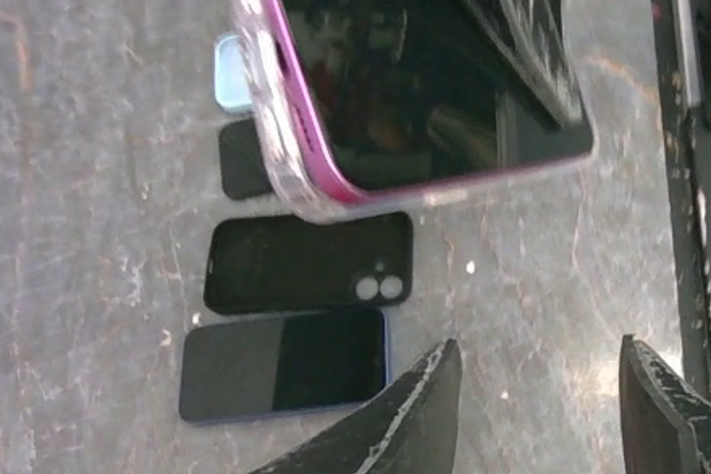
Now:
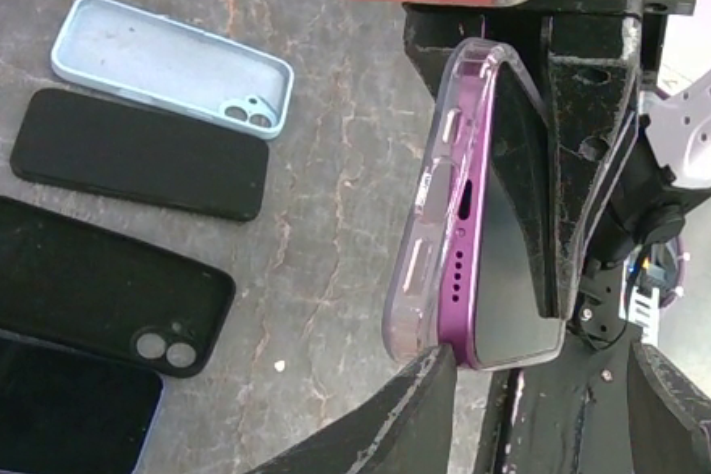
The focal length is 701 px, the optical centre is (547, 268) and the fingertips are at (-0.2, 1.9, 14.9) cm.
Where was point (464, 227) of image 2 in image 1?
[292, 82]
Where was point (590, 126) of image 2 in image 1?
out of view
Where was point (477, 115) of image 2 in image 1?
out of view
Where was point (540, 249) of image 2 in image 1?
[498, 72]
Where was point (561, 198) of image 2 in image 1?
[480, 11]
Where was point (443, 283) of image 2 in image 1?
[298, 141]
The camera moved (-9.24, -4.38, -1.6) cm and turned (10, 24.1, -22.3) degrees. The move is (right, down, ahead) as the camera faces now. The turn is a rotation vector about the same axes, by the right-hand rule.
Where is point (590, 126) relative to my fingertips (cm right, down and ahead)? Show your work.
Same point in image 1: out of view, so can't triangulate
Depth ≈ 19.7 cm
Right of the camera = (x - centre x) * depth / focal length = (590 - 547) * 19.7 / 701 = 1.2 cm
Down from the camera = (y - centre y) * depth / focal length = (126 - 268) * 19.7 / 701 = -4.0 cm
Offset = (right, down, depth) - fingertips = (1.2, -4.0, 19.7) - (-0.2, 1.9, 14.9) = (1.4, -5.9, 4.8) cm
If I closed now, would that point be between the fingertips? no
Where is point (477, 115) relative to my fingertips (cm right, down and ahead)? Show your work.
Same point in image 1: out of view, so can't triangulate
Depth ≈ 14.9 cm
Right of the camera = (x - centre x) * depth / focal length = (477 - 547) * 14.9 / 701 = -1.5 cm
Down from the camera = (y - centre y) * depth / focal length = (115 - 268) * 14.9 / 701 = -3.3 cm
Offset = (right, down, depth) - fingertips = (-1.5, -3.3, 14.9) - (-0.2, 1.9, 14.9) = (-1.3, -5.2, 0.0) cm
If I closed now, would that point be between the fingertips? no
